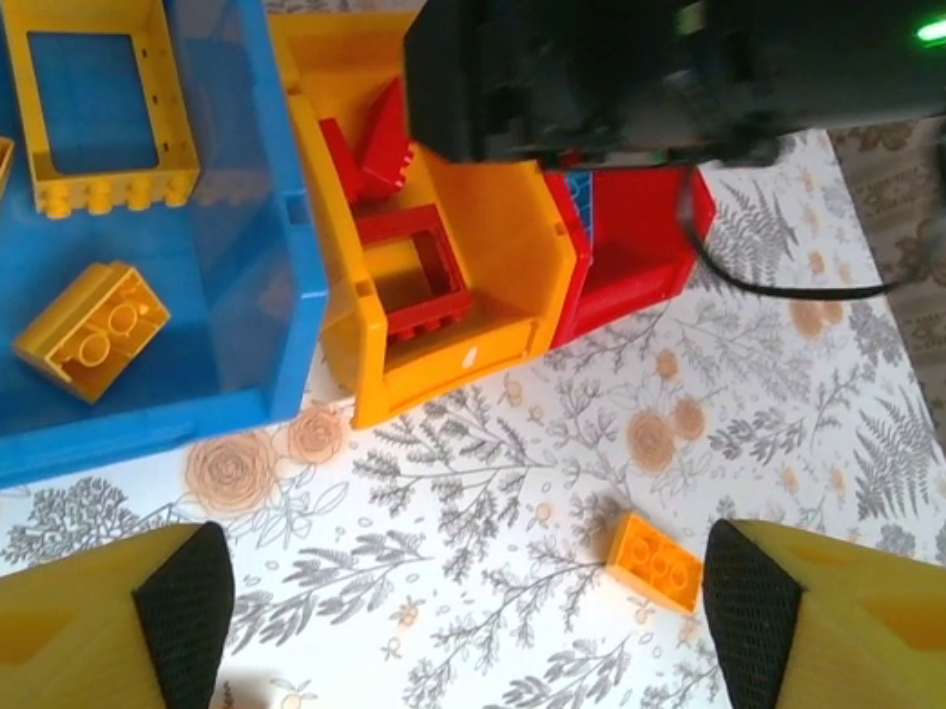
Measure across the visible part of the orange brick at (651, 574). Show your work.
True span ≈ 3.6 cm
Edges: (638, 594), (674, 541)
Span in the image = √((674 − 638)² + (594 − 541)²) = 64 px
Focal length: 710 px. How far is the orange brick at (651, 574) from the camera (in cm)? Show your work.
Depth = focal length × true span / span in the image = 710 × 3.6 / 64 = 39.9 cm
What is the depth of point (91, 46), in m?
0.329
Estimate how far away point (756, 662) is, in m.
0.079
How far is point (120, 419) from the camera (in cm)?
24.7
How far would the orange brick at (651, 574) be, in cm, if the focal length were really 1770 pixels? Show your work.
Depth = focal length × true span / span in the image = 1770 × 3.6 / 64 = 99.6 cm
